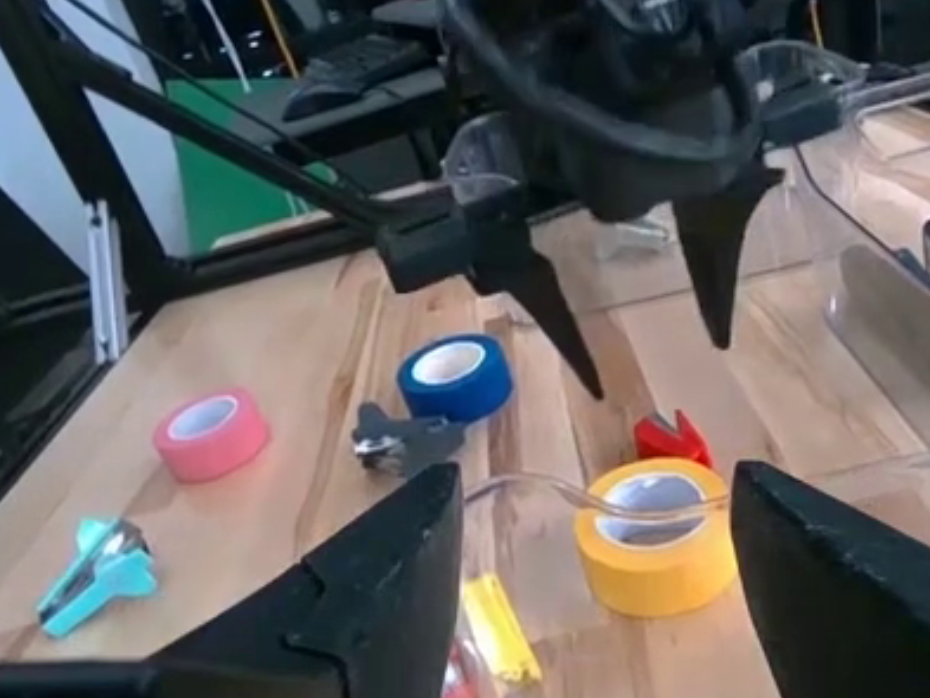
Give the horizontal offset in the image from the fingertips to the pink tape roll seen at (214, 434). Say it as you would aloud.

nineteen centimetres left

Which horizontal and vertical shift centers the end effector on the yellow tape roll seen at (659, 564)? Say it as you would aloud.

three centimetres right, ten centimetres down

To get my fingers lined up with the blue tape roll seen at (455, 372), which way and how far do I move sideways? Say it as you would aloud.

six centimetres left

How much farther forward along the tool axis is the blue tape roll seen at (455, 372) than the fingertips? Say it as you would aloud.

thirty-one centimetres

